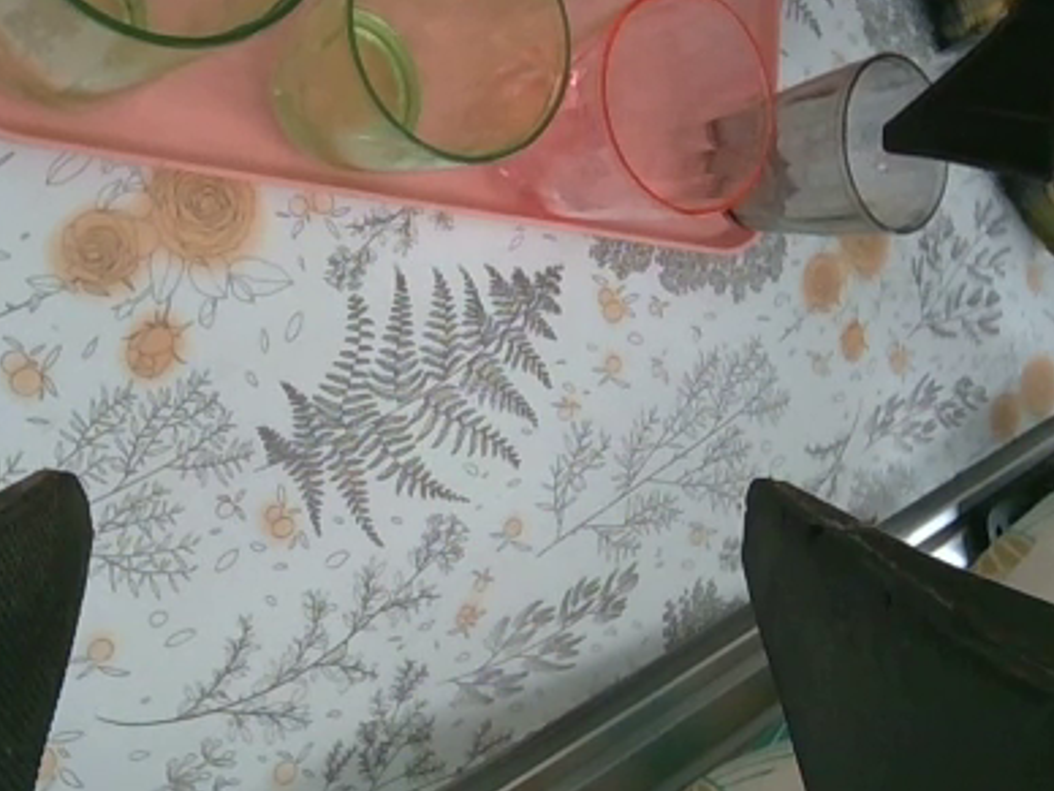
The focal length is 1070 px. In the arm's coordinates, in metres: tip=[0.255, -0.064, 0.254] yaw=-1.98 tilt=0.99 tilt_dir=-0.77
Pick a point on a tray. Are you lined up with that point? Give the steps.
Tray: pixel (205, 118)
Spot straight below the gripper: (77, 438)
Offset right in the picture ≈ 0.043 m
Offset up in the picture ≈ 0.116 m
Picture right, in the arm's axes = (cos(yaw), sin(yaw)) = (cos(-1.98), sin(-1.98)) = (-0.398, -0.917)
Picture up, in the arm's axes = (-sin(yaw), cos(yaw)) = (0.917, -0.398)
Move = offset right · picture right + offset up · picture up = 0.043 · (-0.398, -0.917) + 0.116 · (0.917, -0.398) = (0.089, -0.086) m
New position = tip + move = (0.255, -0.064) + (0.089, -0.086) = (0.344, -0.150) m
Distance to move = √(0.089² + (-0.086)²) = 0.124 m
Lined up (within 0.02 m)? 0.124 ≥ 0.02, so no
